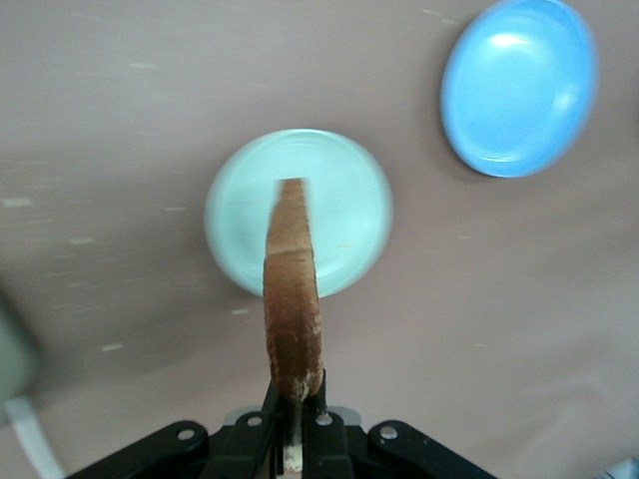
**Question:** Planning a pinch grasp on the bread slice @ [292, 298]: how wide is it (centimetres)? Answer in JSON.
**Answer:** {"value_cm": 1.8}

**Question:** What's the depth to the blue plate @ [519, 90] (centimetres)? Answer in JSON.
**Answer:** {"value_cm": 46.8}

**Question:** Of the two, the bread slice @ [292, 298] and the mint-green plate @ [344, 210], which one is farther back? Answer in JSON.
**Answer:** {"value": "mint-green plate"}

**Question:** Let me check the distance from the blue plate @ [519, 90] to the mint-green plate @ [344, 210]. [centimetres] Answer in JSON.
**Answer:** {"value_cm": 26.0}

